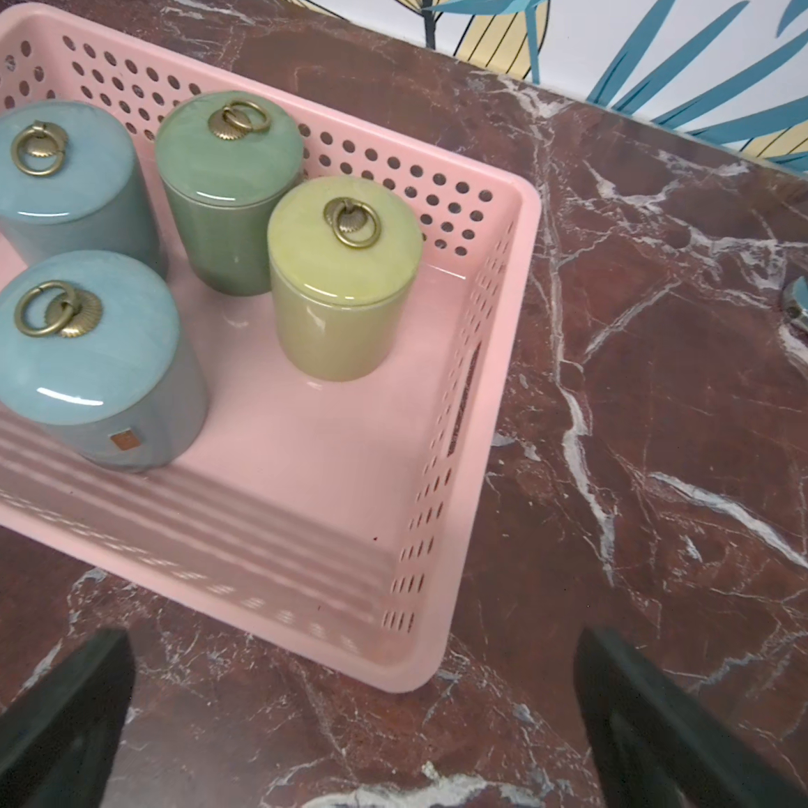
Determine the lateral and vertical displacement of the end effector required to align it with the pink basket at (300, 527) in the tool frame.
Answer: The sideways and vertical offset from the gripper's axis to the pink basket at (300, 527) is 3.0 centimetres to the left and 9.7 centimetres down.
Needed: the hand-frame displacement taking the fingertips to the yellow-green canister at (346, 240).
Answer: I'd say 0.4 centimetres to the left, 4.5 centimetres up and 16.5 centimetres forward.
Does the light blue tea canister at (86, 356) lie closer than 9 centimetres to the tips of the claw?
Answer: no
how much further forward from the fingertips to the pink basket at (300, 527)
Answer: 14.0 centimetres more.
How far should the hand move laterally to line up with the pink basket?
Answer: It's 3.0 centimetres to the left.
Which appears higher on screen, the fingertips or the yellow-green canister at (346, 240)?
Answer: In the picture, the yellow-green canister at (346, 240) appears higher than the fingertips.
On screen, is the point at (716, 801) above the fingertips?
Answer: No.
